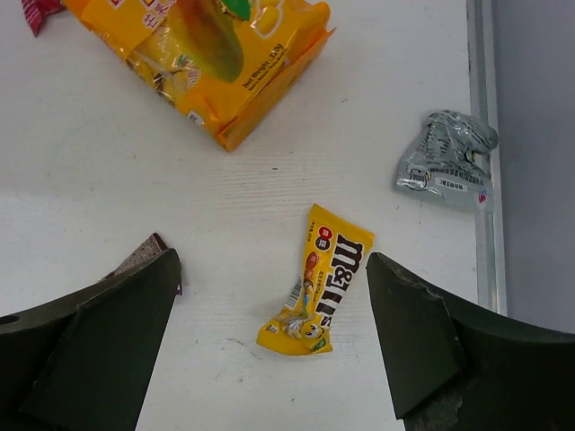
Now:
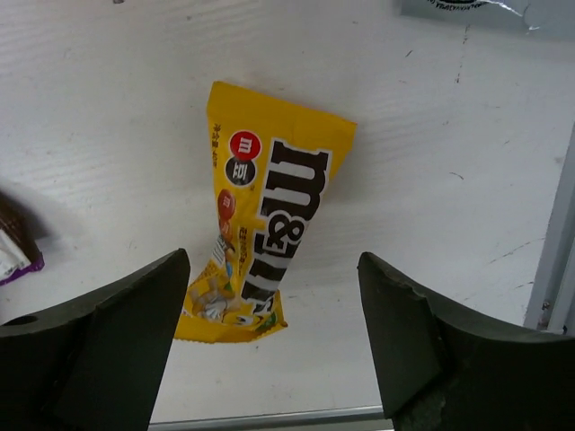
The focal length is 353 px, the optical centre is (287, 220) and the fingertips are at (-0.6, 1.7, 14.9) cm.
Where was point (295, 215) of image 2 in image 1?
[347, 269]
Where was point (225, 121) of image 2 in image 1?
[317, 221]
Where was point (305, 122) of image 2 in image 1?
[352, 229]
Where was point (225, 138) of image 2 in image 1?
[316, 228]
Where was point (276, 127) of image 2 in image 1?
[339, 228]
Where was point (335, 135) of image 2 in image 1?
[365, 237]
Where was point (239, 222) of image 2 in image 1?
[319, 268]
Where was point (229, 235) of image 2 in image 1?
[311, 277]
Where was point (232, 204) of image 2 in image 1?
[316, 259]
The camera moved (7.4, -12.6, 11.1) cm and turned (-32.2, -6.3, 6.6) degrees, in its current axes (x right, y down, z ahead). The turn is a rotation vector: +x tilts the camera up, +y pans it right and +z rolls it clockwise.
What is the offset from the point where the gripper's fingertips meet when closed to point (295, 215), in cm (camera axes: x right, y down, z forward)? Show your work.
Match in image 1: (347, 269)
Lens distortion: small
Corrected for the turn = (347, 269) rotated by (32.2, 6.3, -6.6) degrees = (390, 48)
Parallax in y = 48 − 215 = -167 px
Pixels from centre = 48 − 220 = -172 px
Depth = (focal length × move down − pixels from centre × move ahead) / parallax = (353 × (-12.6) − (-172) × 11.1) / (-167) = (-4447.8 − (-1909.2)) / (-167) = -2538.6 / (-167) = 15.2 cm
Right of the camera = (x − centre x) × depth / focal length = (295 − 287) × 15.2 / 353 = 0.3 cm
Down from the camera = (y − centre y) × depth / focal length = (215 − 220) × 15.2 / 353 = -0.2 cm
From the fingertips = (right, down, depth) − fingertips = (0.3, -0.2, 15.2) − (-0.6, 1.7, 14.9) = (0.9, -1.9, 0.3) cm
Between the fingers? no
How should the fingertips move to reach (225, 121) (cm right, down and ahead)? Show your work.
Match in image 1: (317, 221)
Lens distortion: small
Corrected for the turn = (317, 221) rotated by (32.2, 6.3, -6.6) degrees = (354, -10)
Parallax in y = -10 − 121 = -131 px
Pixels from centre = -10 − 220 = -230 px
Depth = (focal length × move down − pixels from centre × move ahead) / parallax = (353 × (-12.6) − (-230) × 11.1) / (-131) = (-4447.8 − (-2553)) / (-131) = -1894.8 / (-131) = 14.5 cm
Right of the camera = (x − centre x) × depth / focal length = (225 − 287) × 14.5 / 353 = -2.5 cm
Down from the camera = (y − centre y) × depth / focal length = (121 − 220) × 14.5 / 353 = -4.1 cm
From the fingertips = (right, down, depth) − fingertips = (-2.5, -4.1, 14.5) − (-0.6, 1.7, 14.9) = (-1.9, -5.8, -0.4) cm
Between the fingers? no
